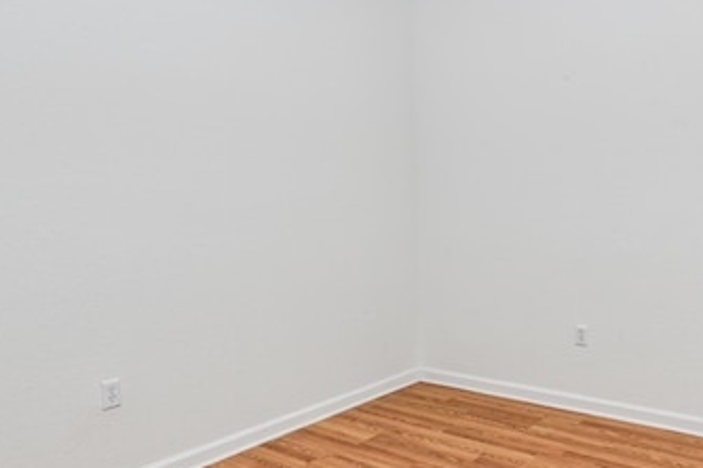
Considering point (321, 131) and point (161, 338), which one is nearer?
point (161, 338)

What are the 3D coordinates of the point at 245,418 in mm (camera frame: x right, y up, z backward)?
(-471, -867, -3115)

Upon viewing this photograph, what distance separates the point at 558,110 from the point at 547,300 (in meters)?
1.05

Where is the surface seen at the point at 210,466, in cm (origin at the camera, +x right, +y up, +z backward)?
(-59, -102, -292)

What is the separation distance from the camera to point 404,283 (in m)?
3.91

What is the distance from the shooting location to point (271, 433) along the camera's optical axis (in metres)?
3.19

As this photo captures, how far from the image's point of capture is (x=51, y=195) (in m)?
2.49

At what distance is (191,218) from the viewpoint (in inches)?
113

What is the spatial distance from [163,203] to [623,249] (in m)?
2.17

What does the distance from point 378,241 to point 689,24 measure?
203cm

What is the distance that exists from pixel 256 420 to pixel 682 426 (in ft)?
6.77

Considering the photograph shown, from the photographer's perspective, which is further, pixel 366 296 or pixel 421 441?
pixel 366 296

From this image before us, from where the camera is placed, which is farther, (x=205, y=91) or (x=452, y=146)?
(x=452, y=146)

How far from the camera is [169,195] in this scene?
110 inches

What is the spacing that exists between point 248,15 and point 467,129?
138 cm

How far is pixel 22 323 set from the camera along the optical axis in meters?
2.44

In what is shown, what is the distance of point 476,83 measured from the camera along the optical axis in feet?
11.8

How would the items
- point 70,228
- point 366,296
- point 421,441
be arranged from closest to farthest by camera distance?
point 70,228
point 421,441
point 366,296

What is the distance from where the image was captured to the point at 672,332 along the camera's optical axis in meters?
2.88

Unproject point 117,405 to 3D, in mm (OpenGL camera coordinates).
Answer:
(-891, -672, -2685)

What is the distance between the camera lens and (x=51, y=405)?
2.52 meters

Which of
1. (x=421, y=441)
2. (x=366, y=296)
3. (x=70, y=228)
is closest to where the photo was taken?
(x=70, y=228)

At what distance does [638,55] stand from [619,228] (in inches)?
34.3
